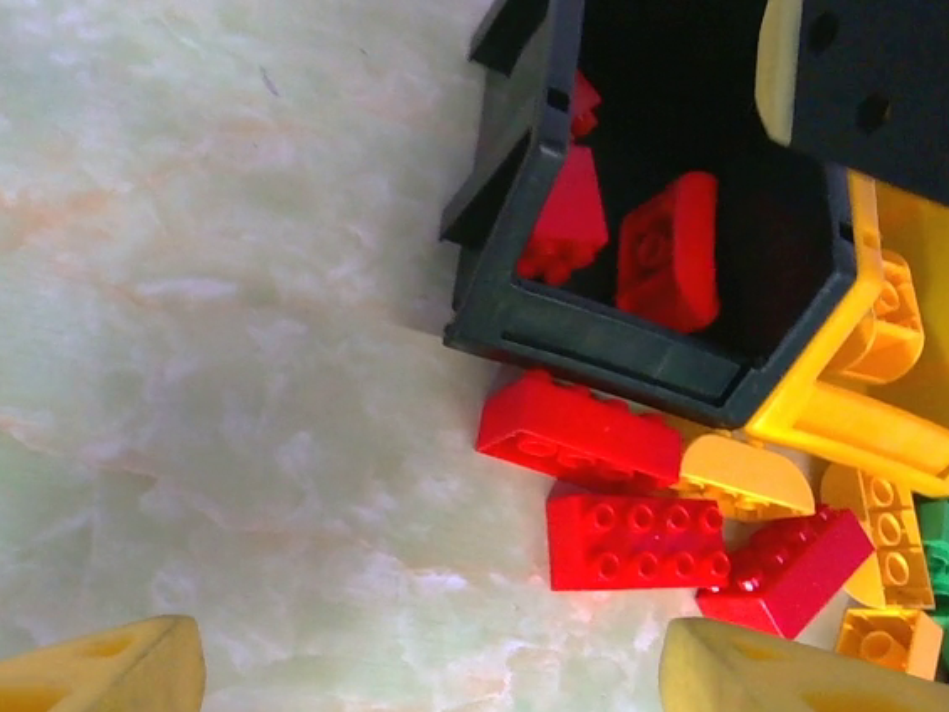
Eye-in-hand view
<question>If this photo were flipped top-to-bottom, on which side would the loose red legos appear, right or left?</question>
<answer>right</answer>
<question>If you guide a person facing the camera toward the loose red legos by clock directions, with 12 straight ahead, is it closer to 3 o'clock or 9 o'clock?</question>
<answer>9 o'clock</answer>
